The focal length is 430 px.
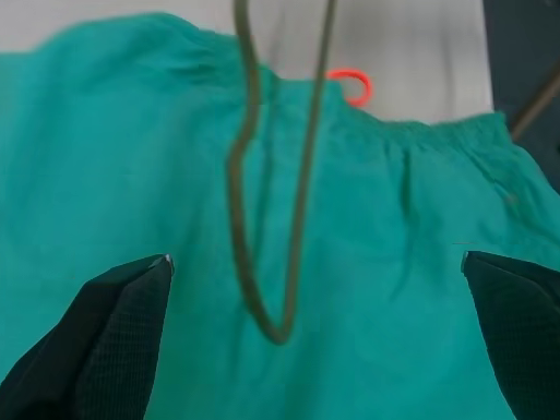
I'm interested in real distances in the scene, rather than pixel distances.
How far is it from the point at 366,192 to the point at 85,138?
151 mm

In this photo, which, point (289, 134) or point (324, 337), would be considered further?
point (289, 134)

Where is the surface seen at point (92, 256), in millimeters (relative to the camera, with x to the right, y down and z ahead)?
(-82, 21, 188)

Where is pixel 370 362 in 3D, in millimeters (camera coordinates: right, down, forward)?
(40, 68, 187)

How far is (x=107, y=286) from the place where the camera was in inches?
3.05

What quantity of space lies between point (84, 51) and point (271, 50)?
15.2 centimetres

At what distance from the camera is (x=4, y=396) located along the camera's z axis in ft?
0.192

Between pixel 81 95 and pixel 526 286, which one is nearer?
pixel 526 286

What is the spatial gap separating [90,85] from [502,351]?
23.9 cm

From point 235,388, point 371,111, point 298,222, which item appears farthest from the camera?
point 371,111

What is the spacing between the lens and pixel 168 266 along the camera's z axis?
0.342 feet

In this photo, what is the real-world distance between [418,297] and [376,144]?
0.322ft

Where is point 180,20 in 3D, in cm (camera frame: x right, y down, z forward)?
(-6.2, -11.8, 27.3)

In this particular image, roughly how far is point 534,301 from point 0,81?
255mm

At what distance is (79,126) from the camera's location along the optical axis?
0.227 meters

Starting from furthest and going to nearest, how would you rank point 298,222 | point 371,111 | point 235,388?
1. point 371,111
2. point 298,222
3. point 235,388

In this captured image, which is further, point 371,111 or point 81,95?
point 371,111

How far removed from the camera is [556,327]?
0.070m

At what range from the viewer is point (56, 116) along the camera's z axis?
222 mm

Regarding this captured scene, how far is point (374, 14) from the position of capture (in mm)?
401

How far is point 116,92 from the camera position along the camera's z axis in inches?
9.78

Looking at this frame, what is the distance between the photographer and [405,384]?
0.184 metres

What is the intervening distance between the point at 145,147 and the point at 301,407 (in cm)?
14.7
